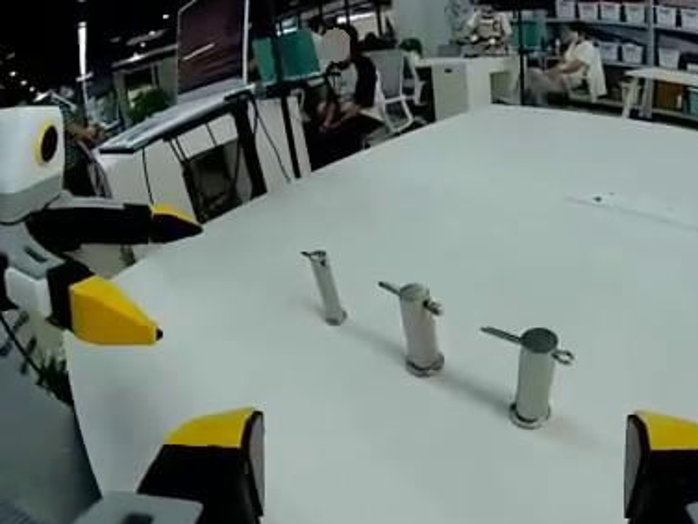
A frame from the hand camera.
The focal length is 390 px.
Input: Work out whether the spot at x=515, y=13 or the spot at x=241, y=243 is the more distant one.
Output: Out of the spot at x=515, y=13 and the spot at x=241, y=243, the one further from the camera is the spot at x=515, y=13.
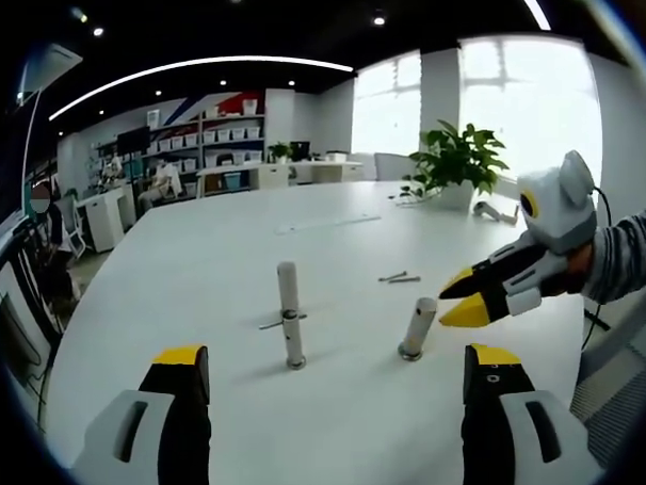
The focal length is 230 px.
Input: Work out whether the spot at x=429, y=232 or the spot at x=244, y=118 is the more distant one.
Output: Out of the spot at x=429, y=232 and the spot at x=244, y=118, the one further from the camera is the spot at x=244, y=118.
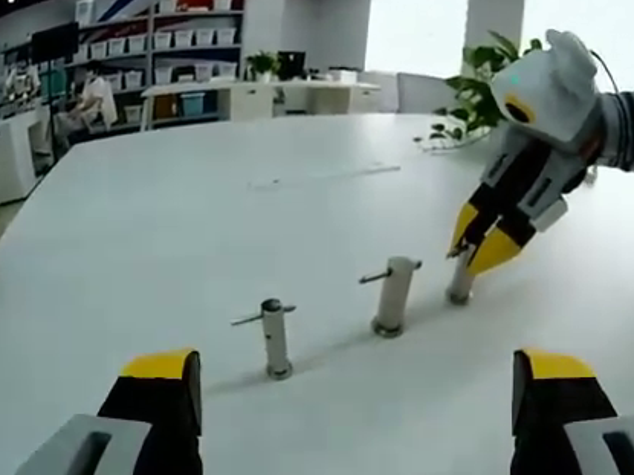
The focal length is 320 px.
Input: Work out whether the spot at x=468, y=40 or the spot at x=258, y=61 is the more distant one.
Output: Out of the spot at x=468, y=40 and the spot at x=258, y=61, the one further from the camera is the spot at x=258, y=61.
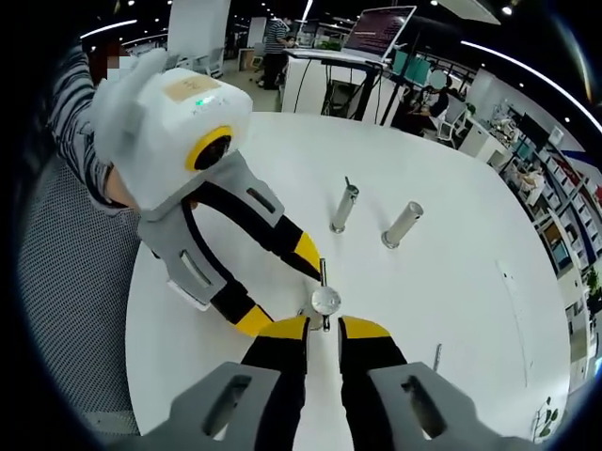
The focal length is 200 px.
Input: Work out whether the spot at x=165, y=350 or the spot at x=440, y=365 is the more distant one.
Output: Out of the spot at x=165, y=350 and the spot at x=440, y=365, the one further from the camera is the spot at x=440, y=365.
